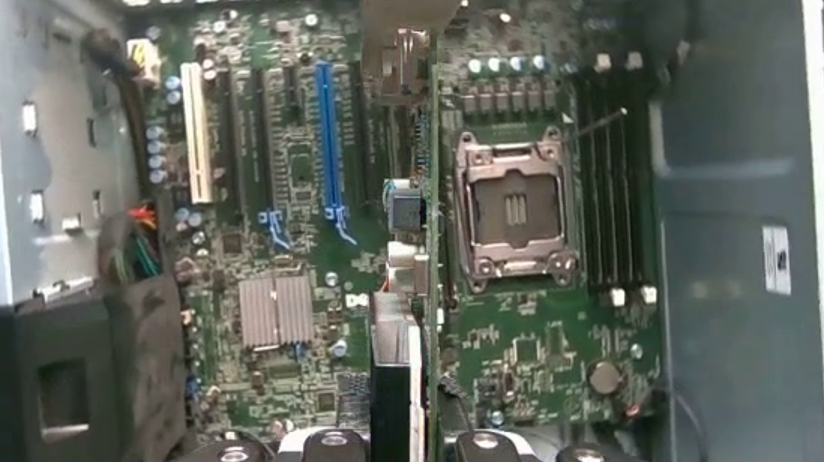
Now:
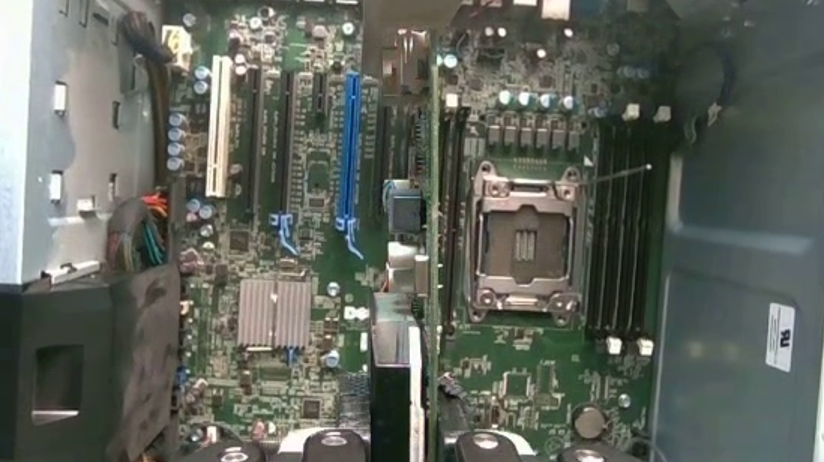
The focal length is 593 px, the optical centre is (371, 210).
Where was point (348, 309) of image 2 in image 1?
[350, 297]
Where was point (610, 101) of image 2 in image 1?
[580, 55]
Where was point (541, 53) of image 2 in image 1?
[505, 17]
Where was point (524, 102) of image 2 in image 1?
[495, 68]
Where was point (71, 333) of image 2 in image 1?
[70, 348]
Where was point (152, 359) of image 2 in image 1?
[158, 368]
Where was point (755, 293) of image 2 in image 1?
[747, 221]
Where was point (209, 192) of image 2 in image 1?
[195, 199]
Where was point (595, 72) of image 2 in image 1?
[561, 29]
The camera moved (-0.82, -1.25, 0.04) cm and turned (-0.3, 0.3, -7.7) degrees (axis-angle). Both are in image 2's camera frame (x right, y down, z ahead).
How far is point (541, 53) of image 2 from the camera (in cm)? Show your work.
Same point in image 1: (505, 17)
Lens distortion: small
Corrected for the turn = (505, 17) rotated by (0.3, -0.3, 7.7) degrees = (527, 33)
Parallax in y = 33 − 53 = -20 px
Pixels from centre = 33 − 210 = -177 px
Depth = (focal length × move down − pixels from centre × move ahead) ÷ parallax = (593 × (-1.25) − (-177) × 0.04) ÷ (-20) = (-741.25 − (-7.08)) ÷ (-20) = -734.17 ÷ (-20) = 36.7 cm
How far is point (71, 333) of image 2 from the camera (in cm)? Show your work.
Same point in image 1: (70, 348)
Lens distortion: small
Corrected for the turn = (70, 348) rotated by (0.3, -0.3, 7.7) degrees = (51, 303)
Parallax in y = 303 − 333 = -30 px
Pixels from centre = 303 − 210 = 93 px
Depth = (focal length × move down − pixels from centre × move ahead) ÷ parallax = (593 × (-1.25) − 93 × 0.04) ÷ (-30) = (-741.25 − 3.72) ÷ (-30) = -744.97 ÷ (-30) = 24.8 cm
